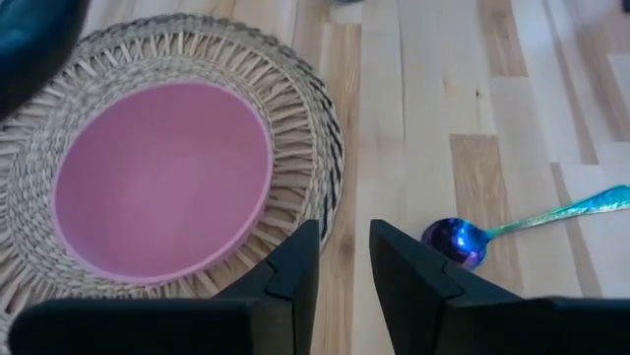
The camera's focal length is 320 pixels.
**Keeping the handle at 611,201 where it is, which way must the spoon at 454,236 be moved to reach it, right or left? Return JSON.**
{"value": "right"}

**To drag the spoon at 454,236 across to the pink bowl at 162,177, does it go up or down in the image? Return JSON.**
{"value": "up"}

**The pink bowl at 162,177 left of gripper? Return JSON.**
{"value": true}

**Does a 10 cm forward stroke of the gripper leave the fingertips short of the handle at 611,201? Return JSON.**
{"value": true}

